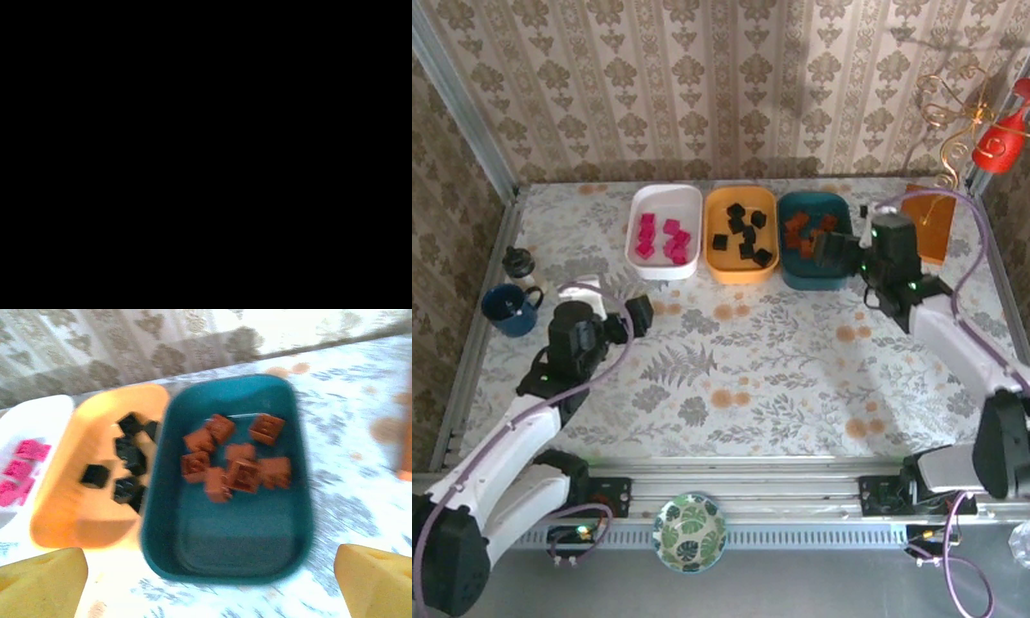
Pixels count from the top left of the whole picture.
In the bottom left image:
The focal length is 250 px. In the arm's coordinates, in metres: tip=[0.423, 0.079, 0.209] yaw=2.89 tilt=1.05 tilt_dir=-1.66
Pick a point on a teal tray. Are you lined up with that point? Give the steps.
Teal tray: at (238, 548)
Spot straight below the gripper: (264, 603)
Gap right in the image ≈ -0.020 m
Gap up in the image ≈ 0.054 m
Image right, in the arm's axes = (cos(yaw), sin(yaw)) = (cos(2.89), sin(2.89)) = (-0.969, 0.249)
Image up, in the arm's axes = (-sin(yaw), cos(yaw)) = (-0.249, -0.969)
Move = gap right × image right + gap up × image up = -0.020 × (-0.969, 0.249) + 0.054 × (-0.249, -0.969) = (0.006, -0.057) m
Goal = tip + move = (0.423, 0.079) + (0.006, -0.057) = (0.429, 0.022) m
Distance to move = √(0.006² + (-0.057)²) = 0.057 m
Lined up (within 0.02 m)? 0.057 ≥ 0.02, so no
